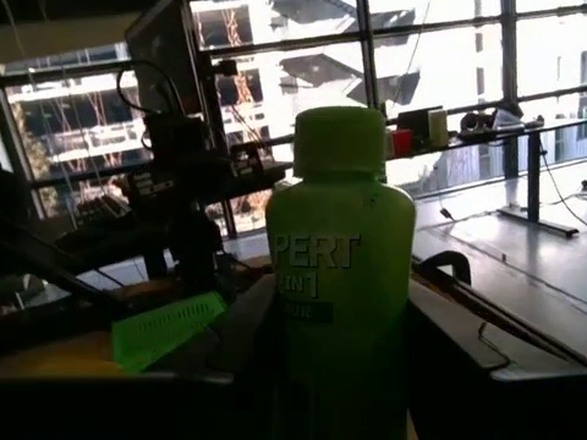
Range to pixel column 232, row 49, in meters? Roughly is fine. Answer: 3.20 m or so.
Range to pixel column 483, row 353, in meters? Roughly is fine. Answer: 0.06 m or so.
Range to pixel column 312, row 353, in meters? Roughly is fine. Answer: 0.09 m or so.
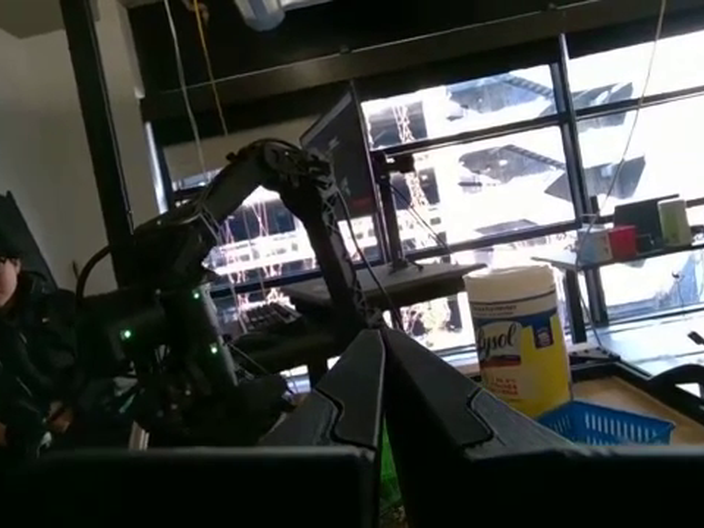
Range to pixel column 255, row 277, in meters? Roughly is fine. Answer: 3.52 m or so.
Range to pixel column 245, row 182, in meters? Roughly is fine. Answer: 0.57 m or so.
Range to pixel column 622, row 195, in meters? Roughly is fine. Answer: 3.39 m or so.
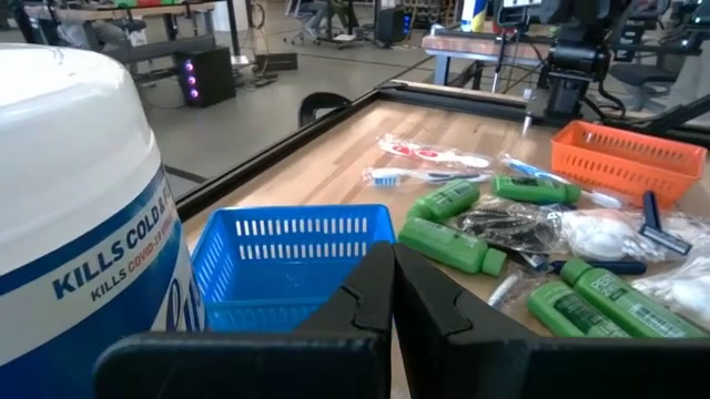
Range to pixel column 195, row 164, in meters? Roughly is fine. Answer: 2.44 m or so.
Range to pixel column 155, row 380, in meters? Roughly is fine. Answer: 0.03 m or so.
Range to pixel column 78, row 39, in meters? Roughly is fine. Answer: 2.99 m or so.
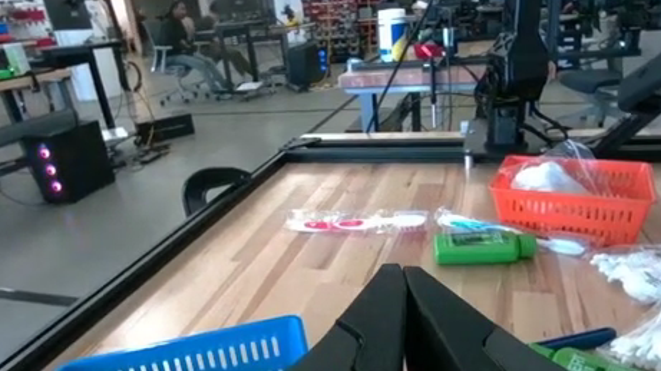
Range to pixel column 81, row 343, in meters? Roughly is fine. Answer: 0.41 m or so.
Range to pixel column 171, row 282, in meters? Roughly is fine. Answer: 0.49 m or so.
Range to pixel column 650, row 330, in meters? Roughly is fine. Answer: 0.31 m or so.
